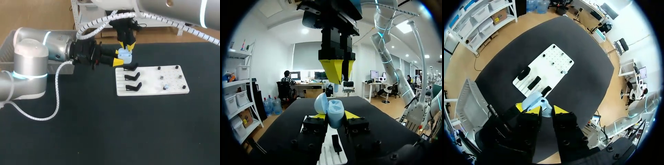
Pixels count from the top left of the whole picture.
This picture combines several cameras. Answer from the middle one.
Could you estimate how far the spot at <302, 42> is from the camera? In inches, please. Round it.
103
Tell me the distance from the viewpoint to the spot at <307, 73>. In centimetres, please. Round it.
280
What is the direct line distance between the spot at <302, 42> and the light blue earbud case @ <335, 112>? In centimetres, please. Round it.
348
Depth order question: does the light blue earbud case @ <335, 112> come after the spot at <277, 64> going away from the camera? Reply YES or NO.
NO
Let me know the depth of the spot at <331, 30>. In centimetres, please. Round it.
7
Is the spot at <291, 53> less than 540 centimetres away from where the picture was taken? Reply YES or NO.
YES
